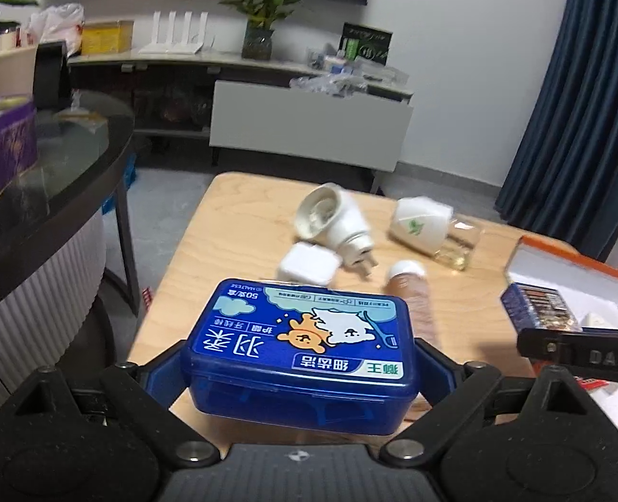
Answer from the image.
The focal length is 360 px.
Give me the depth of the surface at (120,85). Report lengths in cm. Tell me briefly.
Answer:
Maybe 89.7cm.
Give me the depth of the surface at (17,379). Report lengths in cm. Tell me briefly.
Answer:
Maybe 22.1cm.
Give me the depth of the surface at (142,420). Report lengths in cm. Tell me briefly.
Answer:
Maybe 6.6cm.
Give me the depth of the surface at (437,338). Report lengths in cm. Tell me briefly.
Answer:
Maybe 21.2cm.
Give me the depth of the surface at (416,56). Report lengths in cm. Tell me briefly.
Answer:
Maybe 112.3cm.
